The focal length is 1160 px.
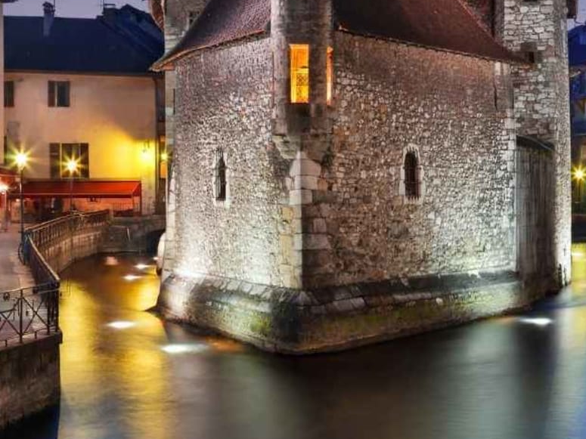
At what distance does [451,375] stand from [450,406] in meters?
2.49

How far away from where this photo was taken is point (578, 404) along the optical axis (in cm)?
1841

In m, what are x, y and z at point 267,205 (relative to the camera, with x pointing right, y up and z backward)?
(-0.50, 0.30, -23.96)

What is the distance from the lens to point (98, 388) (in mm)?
20125

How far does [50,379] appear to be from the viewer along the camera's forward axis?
17767mm

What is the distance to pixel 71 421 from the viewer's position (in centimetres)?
1757

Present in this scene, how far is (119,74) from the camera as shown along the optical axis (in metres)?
55.2

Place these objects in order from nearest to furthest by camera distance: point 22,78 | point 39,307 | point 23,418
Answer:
point 23,418 → point 39,307 → point 22,78

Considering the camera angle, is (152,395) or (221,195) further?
(221,195)

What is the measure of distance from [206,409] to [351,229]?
6427 millimetres

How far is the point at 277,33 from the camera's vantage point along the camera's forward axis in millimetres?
22816

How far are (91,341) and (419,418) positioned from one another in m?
10.0

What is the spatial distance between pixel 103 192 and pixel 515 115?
28695 mm

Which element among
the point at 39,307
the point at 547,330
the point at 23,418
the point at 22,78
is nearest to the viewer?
the point at 23,418

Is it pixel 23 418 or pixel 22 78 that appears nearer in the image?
pixel 23 418

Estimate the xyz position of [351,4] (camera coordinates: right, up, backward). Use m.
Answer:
(1.20, 4.41, -23.79)

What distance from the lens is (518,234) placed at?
29.0 meters

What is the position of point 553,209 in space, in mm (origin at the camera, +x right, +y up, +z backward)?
(7491, 282, -32732)

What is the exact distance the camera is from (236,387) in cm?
2006

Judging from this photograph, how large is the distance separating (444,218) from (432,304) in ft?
6.68

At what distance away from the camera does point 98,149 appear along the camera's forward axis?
55299mm

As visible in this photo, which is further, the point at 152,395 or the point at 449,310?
the point at 449,310

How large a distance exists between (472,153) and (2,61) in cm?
2831
